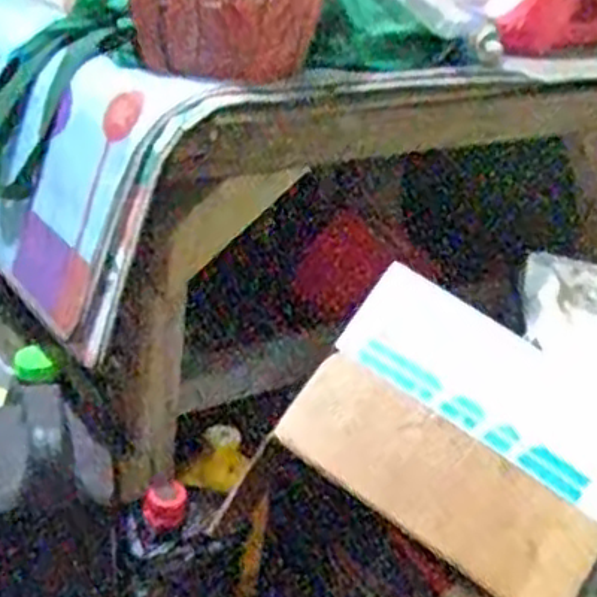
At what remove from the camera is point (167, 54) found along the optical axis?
0.78 metres

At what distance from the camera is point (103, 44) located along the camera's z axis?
825mm

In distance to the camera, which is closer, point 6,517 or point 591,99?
point 6,517

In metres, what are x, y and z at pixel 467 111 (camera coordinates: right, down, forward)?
(0.172, -0.190, 0.920)

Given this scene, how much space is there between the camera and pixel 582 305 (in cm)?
109.5

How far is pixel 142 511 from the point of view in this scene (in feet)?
2.83

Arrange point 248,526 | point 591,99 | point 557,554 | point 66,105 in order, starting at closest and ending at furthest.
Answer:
point 557,554 < point 66,105 < point 248,526 < point 591,99

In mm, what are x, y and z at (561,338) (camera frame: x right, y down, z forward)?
(308, 46, 1073)

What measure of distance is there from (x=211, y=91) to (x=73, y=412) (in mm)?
316

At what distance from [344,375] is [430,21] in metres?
0.34

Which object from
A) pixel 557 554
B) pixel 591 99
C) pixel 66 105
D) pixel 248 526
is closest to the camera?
pixel 557 554

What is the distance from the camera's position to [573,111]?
101.2 centimetres

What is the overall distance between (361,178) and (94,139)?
268 millimetres

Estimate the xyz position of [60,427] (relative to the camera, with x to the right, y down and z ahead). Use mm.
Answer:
(-212, 115, 808)

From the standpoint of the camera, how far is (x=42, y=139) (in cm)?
81.7

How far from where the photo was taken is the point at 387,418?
753 mm

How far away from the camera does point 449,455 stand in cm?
74.7

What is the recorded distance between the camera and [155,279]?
31.93 inches

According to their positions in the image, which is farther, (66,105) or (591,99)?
(591,99)

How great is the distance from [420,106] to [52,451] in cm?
46.9

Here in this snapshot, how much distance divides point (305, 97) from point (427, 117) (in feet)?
0.58

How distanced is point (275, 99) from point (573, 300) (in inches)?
20.54

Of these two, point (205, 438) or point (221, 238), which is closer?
point (221, 238)
